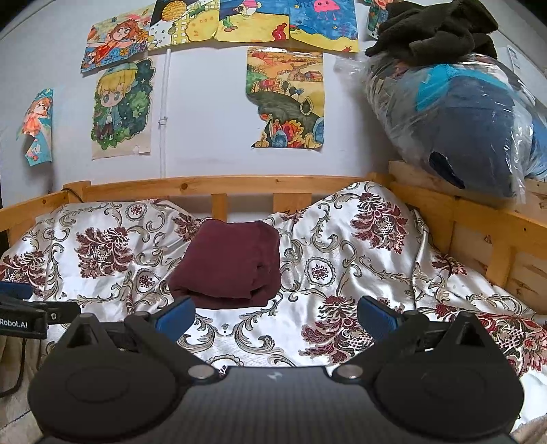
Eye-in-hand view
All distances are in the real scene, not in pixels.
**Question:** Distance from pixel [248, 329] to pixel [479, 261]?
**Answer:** 47.9 centimeters.

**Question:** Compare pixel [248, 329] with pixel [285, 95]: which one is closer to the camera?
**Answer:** Pixel [248, 329].

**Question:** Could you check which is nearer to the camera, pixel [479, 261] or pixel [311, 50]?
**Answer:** Pixel [479, 261].

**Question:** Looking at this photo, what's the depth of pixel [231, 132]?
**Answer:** 75.8 centimeters.

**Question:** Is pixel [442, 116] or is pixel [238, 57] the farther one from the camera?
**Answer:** Pixel [238, 57].

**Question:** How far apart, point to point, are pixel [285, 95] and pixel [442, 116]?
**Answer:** 51.6 centimeters.

